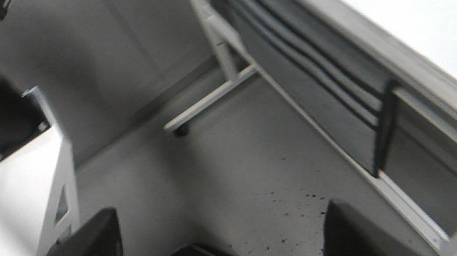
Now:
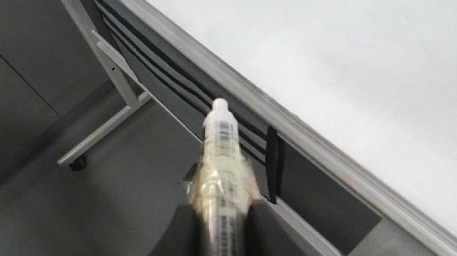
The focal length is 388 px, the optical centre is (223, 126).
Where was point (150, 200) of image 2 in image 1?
[244, 171]
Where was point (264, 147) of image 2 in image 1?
[377, 109]
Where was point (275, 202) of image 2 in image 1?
[378, 176]
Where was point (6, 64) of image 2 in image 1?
[131, 34]
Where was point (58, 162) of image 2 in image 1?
[164, 127]
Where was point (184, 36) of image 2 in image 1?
out of view
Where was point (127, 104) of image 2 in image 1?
[229, 78]
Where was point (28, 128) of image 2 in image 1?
[142, 94]
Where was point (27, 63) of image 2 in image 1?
[147, 34]
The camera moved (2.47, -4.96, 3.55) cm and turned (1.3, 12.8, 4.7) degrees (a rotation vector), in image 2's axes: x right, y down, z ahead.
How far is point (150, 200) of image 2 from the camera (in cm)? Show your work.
Same point in image 1: (244, 171)
Lens distortion: small
Corrected for the turn = (244, 171) rotated by (-1.3, -12.8, -4.7) degrees = (161, 182)
Disparity in y = 182 - 200 = -18 px
Pixels from centre = 182 - 126 = 56 px
Depth = (focal length · move down - pixels from centre · move ahead) / disparity = (388 · (-4.96) - 56 · 3.55) / (-18) = (-1924.48 - 198.8) / (-18) = -2123.28 / (-18) = 118.0 cm
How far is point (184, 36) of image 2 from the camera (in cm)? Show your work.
Same point in image 1: out of view, so can't triangulate
Depth by eye ≈ 36.0 cm
